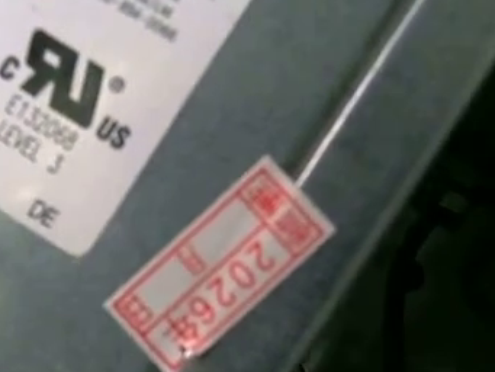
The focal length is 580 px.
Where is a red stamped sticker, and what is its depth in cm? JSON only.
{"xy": [227, 260], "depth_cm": 3.9}
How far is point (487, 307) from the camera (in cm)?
18.7
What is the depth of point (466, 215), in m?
0.187
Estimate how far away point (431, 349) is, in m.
0.188
